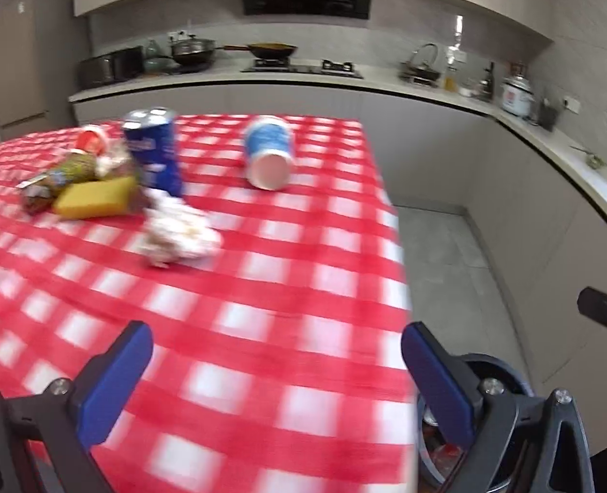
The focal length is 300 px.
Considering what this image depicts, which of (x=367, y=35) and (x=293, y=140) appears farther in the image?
(x=367, y=35)

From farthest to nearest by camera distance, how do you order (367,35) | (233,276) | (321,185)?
(367,35) → (321,185) → (233,276)

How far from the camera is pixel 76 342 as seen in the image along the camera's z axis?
0.576ft

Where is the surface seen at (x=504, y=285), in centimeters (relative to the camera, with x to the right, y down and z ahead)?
(115.3, 22.6, 139.3)

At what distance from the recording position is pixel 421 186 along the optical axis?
6.183 ft

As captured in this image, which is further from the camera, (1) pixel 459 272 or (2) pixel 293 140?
(1) pixel 459 272

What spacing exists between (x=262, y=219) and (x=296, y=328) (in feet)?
0.462

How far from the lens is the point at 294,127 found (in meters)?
0.555

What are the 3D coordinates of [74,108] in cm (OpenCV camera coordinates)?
(-177.5, -109.3, 162.0)

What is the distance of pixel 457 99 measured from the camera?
1.512 m

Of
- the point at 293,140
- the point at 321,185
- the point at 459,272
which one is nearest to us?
the point at 321,185

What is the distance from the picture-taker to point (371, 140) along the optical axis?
171.3cm

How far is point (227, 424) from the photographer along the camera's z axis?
0.152m

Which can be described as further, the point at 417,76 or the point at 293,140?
the point at 417,76

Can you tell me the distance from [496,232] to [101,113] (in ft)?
9.224

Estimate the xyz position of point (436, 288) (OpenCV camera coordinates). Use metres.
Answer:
(0.719, 0.226, 1.465)

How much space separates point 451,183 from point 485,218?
0.358 meters

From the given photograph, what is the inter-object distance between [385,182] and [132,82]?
193.0cm

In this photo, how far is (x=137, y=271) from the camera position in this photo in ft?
0.794

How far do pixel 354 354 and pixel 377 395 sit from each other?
0.035 m

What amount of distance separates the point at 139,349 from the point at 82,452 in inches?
2.11

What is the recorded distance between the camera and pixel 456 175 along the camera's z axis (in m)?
1.788

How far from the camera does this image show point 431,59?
173.1 centimetres
